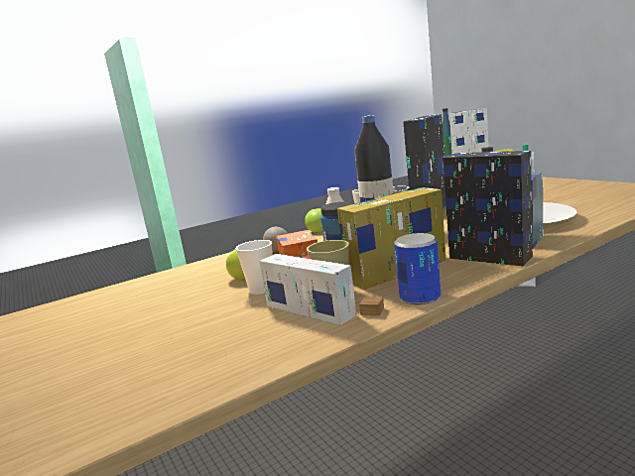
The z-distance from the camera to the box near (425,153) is 4.3 feet.
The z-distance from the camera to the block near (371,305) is 2.6 feet.
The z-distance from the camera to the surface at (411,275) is 2.7 feet.
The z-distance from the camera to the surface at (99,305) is 3.4 feet.
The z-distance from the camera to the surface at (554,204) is 4.1 feet.
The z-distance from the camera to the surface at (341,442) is 5.5 feet.
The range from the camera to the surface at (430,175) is 4.4 feet.
